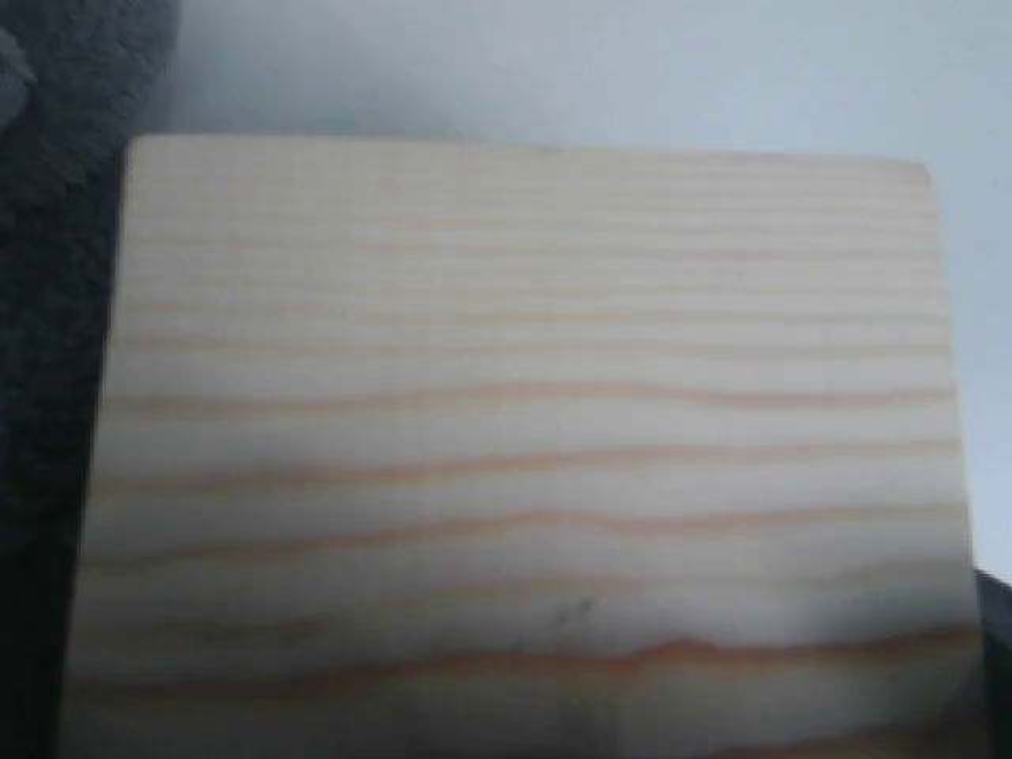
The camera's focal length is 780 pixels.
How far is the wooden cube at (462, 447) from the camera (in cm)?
6.6
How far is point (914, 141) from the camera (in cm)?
15.5
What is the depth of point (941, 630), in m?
0.065
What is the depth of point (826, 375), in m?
0.071
